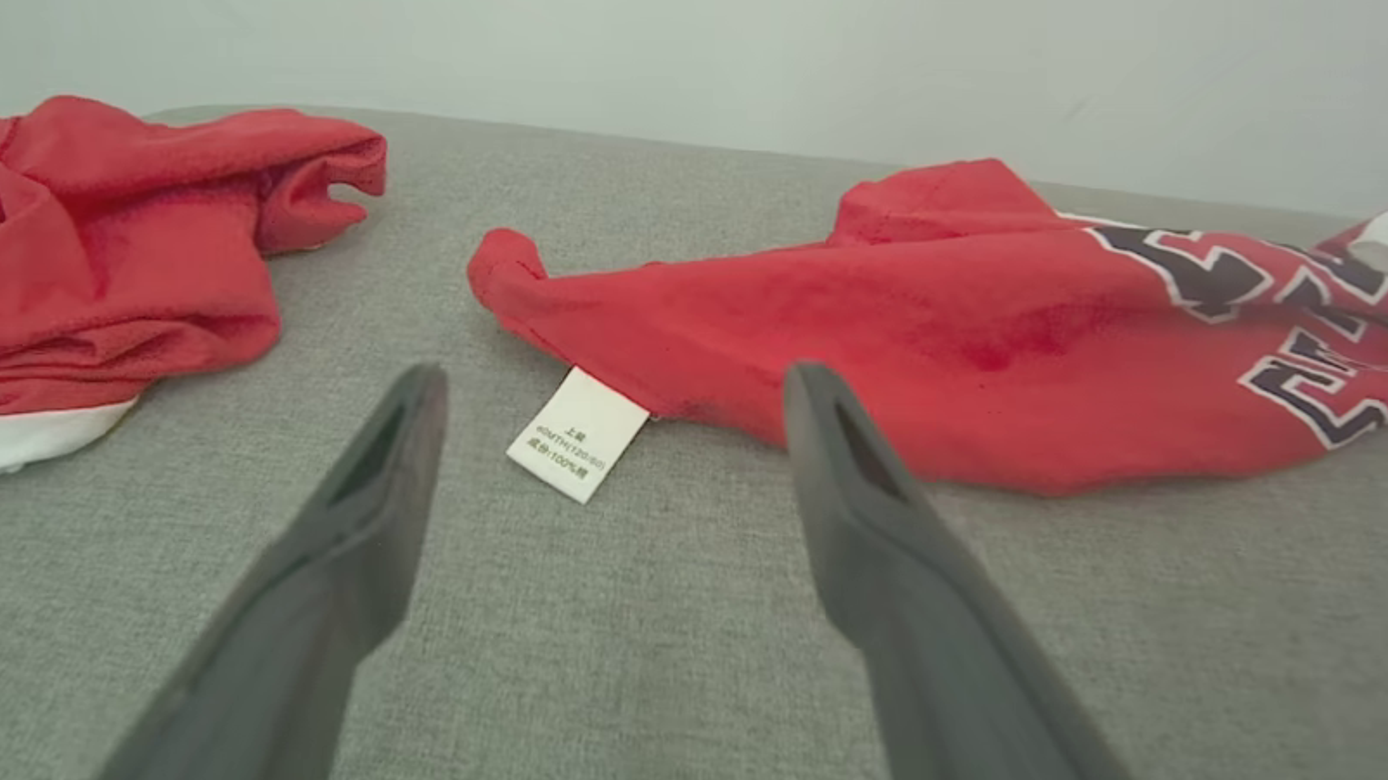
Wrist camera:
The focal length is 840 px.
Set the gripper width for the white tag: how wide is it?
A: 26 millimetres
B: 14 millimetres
A: 26 millimetres

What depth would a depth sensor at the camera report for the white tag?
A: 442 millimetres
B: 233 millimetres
B: 233 millimetres

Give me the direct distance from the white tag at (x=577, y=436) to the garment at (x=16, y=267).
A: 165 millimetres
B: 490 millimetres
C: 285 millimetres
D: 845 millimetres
A: 165 millimetres

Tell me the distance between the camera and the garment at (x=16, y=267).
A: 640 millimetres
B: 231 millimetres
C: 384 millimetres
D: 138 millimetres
B: 231 millimetres

